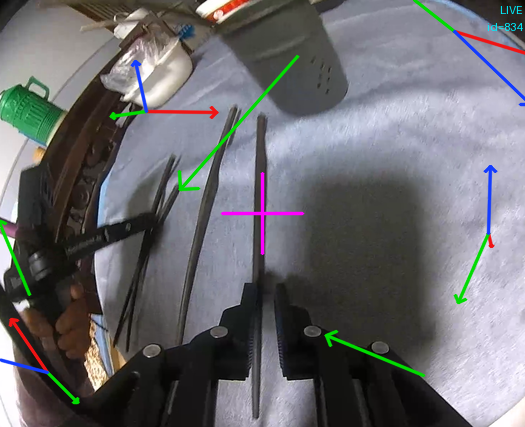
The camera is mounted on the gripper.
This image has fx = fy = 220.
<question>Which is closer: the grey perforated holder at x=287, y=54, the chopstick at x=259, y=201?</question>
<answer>The grey perforated holder</answer>
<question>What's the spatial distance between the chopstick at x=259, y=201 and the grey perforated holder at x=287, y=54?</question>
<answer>11.1 centimeters</answer>
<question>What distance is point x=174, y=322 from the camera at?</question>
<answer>17.4 centimeters</answer>
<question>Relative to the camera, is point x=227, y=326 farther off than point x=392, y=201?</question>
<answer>No</answer>
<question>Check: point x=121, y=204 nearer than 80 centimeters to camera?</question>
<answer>Yes</answer>
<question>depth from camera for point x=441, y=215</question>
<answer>9.7 centimeters</answer>
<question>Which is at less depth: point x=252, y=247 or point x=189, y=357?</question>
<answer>Point x=189, y=357</answer>
